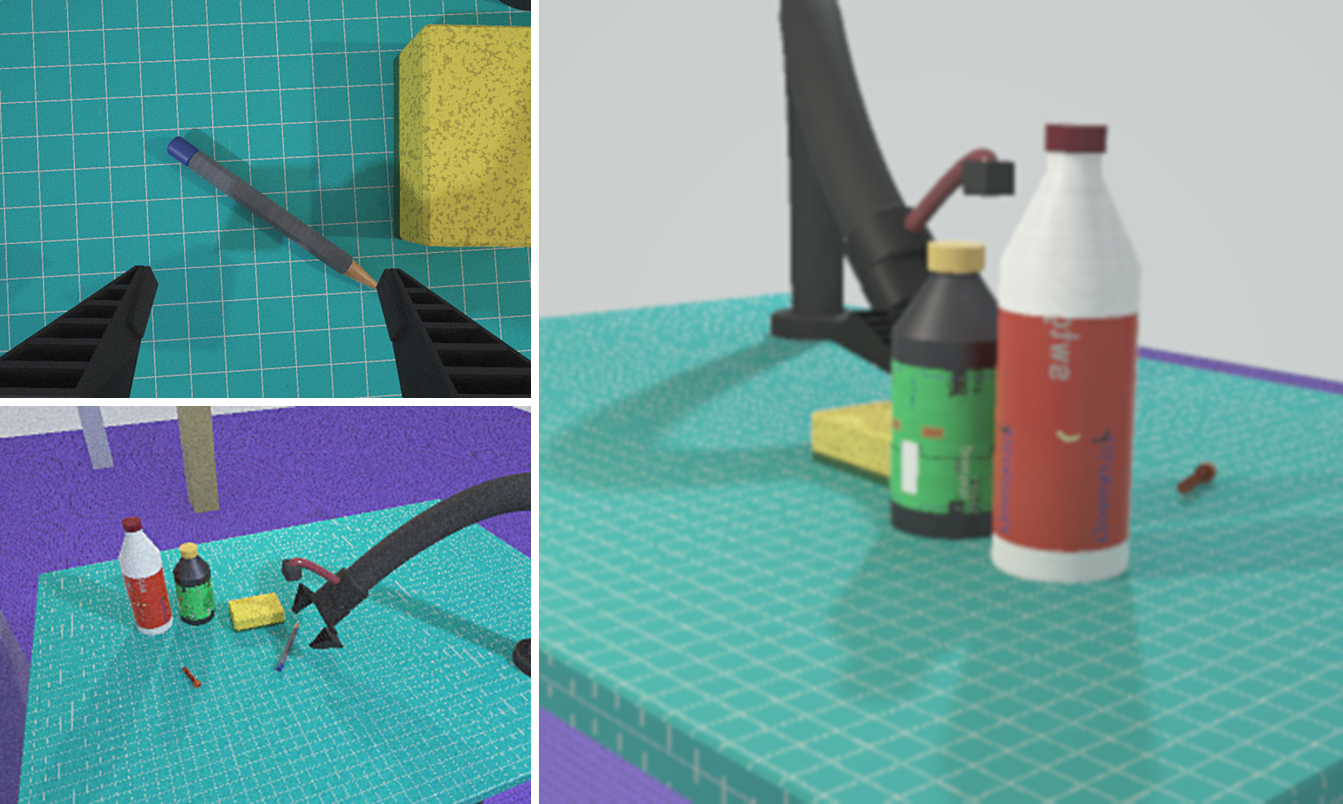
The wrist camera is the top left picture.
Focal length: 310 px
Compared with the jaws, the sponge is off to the right.
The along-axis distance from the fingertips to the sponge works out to 5.0 cm.
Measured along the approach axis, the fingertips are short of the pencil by 4.0 cm.
